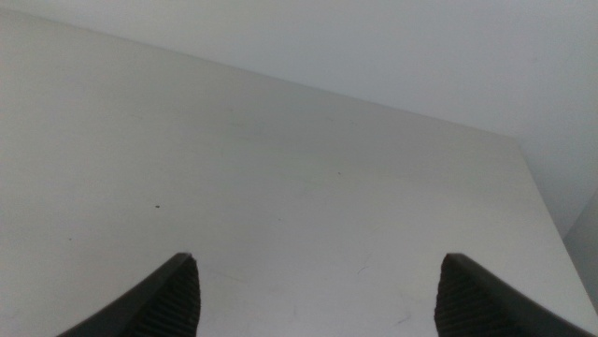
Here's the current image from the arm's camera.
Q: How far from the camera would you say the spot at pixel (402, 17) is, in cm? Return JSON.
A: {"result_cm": 56.8}
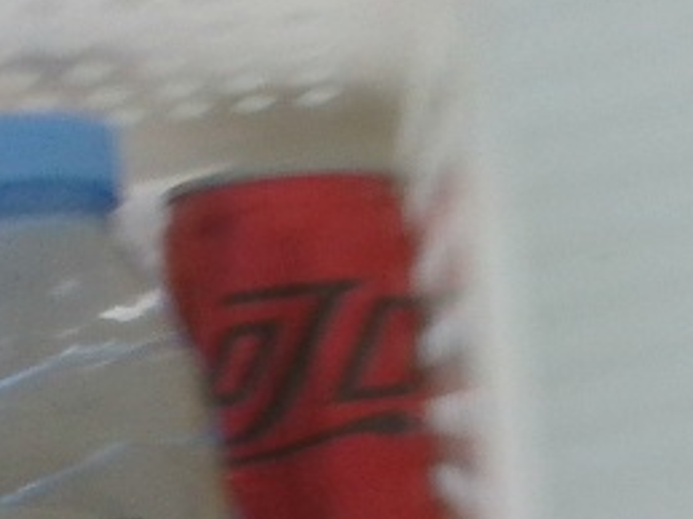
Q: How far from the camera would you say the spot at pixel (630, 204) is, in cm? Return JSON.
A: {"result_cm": 31.1}
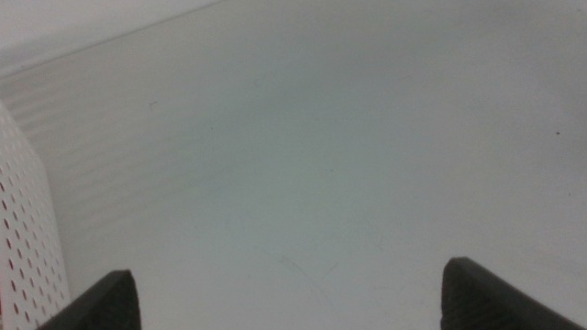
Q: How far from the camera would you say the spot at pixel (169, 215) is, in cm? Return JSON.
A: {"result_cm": 45.8}
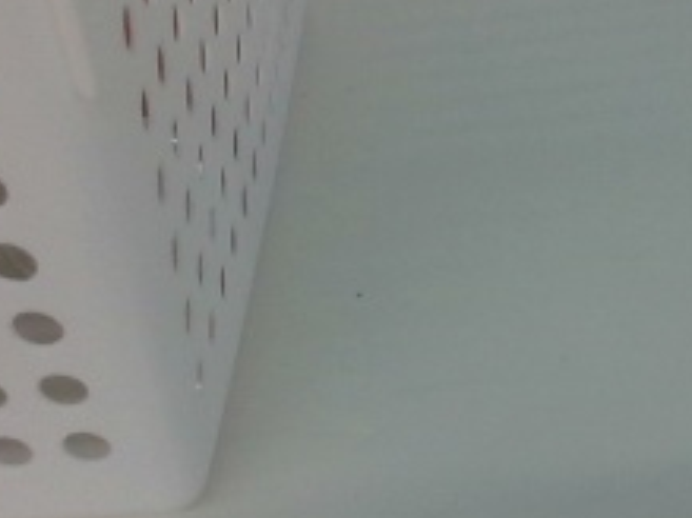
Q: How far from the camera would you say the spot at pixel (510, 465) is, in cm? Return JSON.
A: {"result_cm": 30.1}
